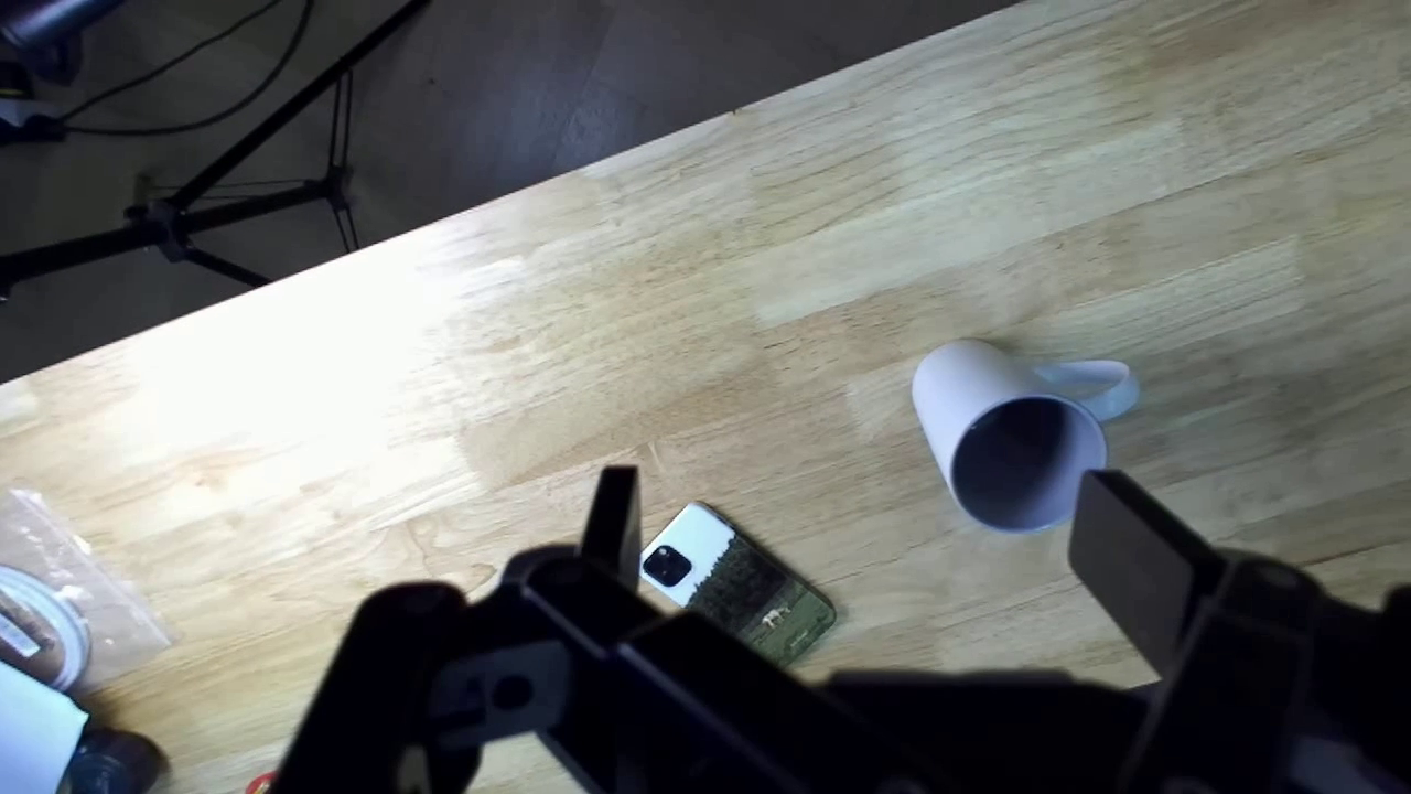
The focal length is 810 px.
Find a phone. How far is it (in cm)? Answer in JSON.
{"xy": [761, 597], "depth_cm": 60.6}
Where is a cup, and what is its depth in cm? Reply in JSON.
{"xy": [957, 393], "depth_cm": 46.7}
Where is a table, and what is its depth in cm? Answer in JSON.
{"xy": [682, 364], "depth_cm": 55.2}
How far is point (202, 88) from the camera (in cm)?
114.8
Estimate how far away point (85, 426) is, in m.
0.578
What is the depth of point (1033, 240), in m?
0.518
